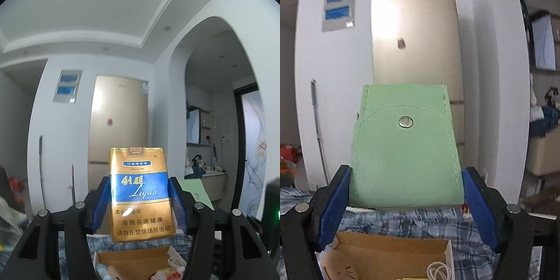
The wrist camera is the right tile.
### Which sits in front relative to the camera, the plaid cloth near (406,218) or the green pouch near (405,152)?
Closer: the green pouch

### Measure the width of the green pouch near (405,152) from the image.
Around 6.8 cm, I'd say.

### What depth would a depth sensor at the camera report for the cardboard box near (394,251)?
The cardboard box near (394,251) sits about 32.6 cm away.

